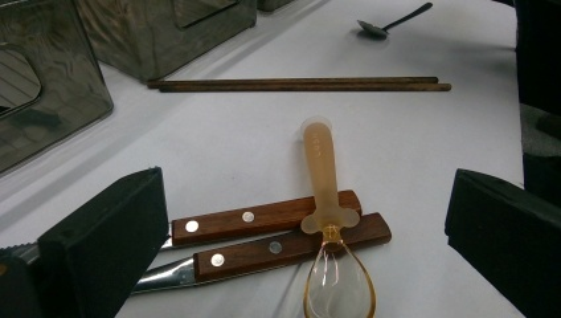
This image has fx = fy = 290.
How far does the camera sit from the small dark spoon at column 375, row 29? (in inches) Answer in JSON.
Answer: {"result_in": 12.2}
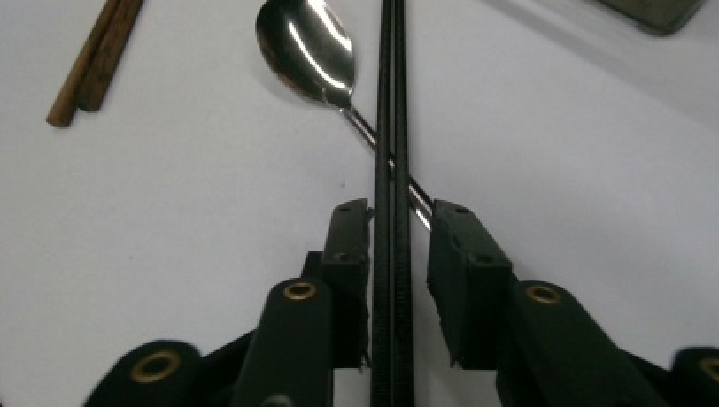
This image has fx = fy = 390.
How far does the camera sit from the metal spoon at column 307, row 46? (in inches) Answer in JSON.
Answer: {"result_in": 6.0}
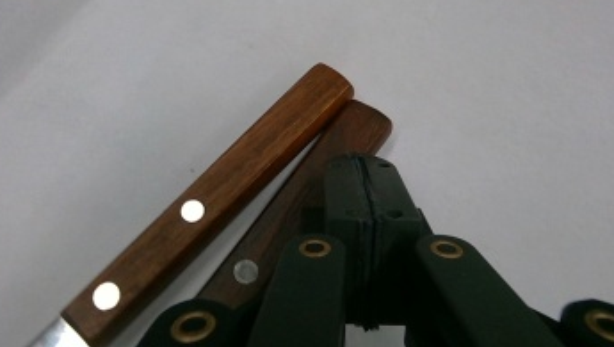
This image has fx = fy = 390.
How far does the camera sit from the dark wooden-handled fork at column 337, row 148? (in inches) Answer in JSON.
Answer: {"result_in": 3.9}
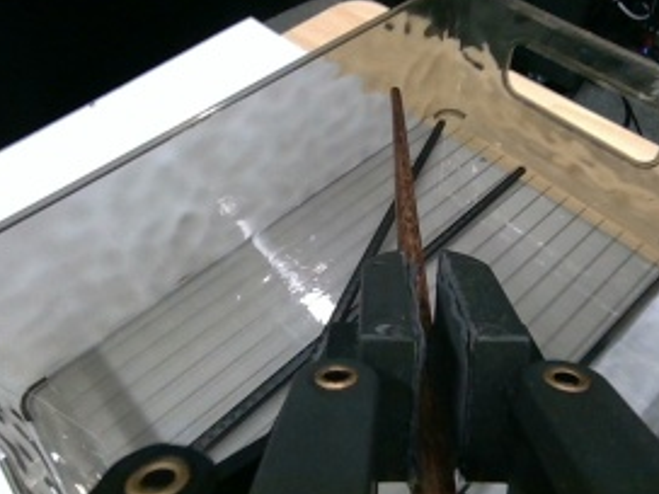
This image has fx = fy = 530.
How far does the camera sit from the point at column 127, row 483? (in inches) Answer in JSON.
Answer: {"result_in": 2.2}
